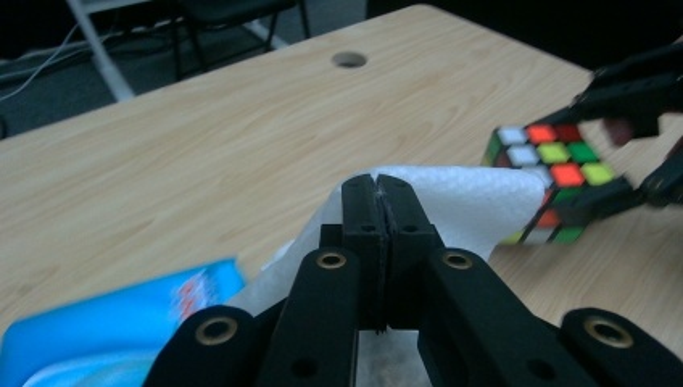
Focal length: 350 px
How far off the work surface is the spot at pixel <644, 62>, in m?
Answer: 0.136 m.
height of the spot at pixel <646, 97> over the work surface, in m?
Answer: 0.125 m.
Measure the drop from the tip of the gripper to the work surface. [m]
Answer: 0.150 m.
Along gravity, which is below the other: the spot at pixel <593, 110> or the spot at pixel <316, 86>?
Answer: The spot at pixel <316, 86>.
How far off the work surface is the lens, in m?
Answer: 0.237 m.
